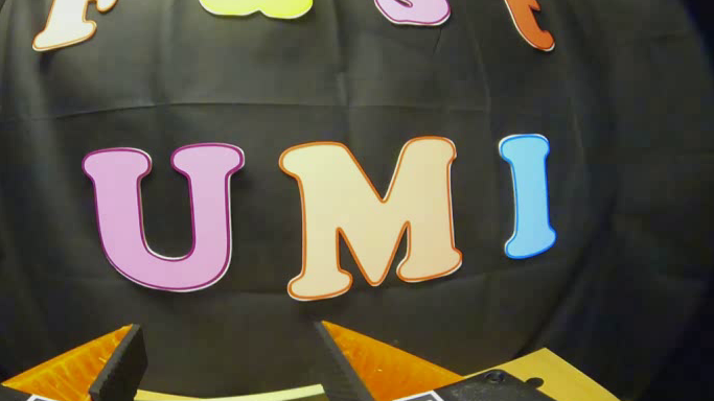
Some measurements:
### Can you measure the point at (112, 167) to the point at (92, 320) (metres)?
0.344

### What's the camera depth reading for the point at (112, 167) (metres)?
0.431

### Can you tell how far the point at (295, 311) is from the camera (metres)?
0.546

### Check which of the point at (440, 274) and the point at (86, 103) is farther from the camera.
point at (440, 274)

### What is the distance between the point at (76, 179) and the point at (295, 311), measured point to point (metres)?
0.467

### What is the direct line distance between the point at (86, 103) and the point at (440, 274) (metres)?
0.736

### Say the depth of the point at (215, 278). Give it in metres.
0.494

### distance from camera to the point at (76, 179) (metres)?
0.415

